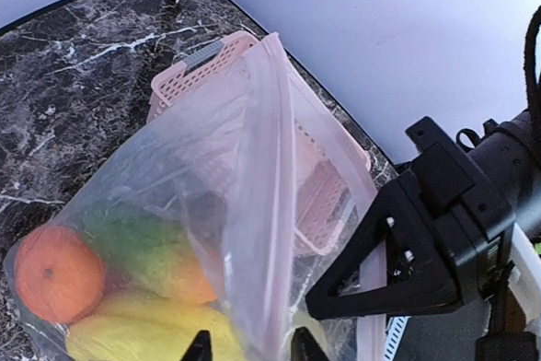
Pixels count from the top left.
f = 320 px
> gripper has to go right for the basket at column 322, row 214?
yep
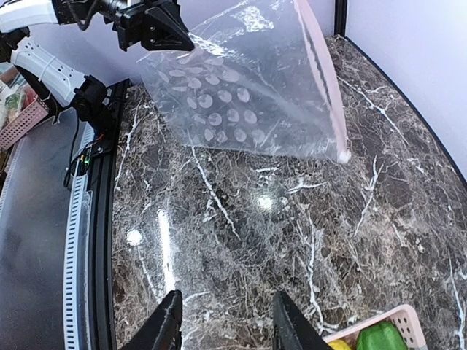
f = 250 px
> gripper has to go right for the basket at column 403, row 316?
yep
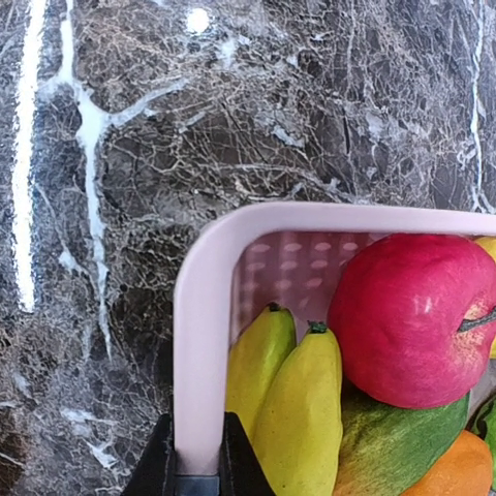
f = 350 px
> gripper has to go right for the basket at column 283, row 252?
yep
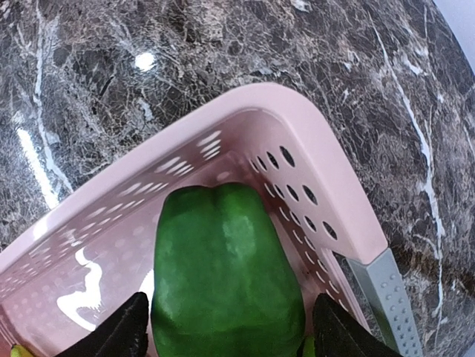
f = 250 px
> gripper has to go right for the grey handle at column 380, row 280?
yep
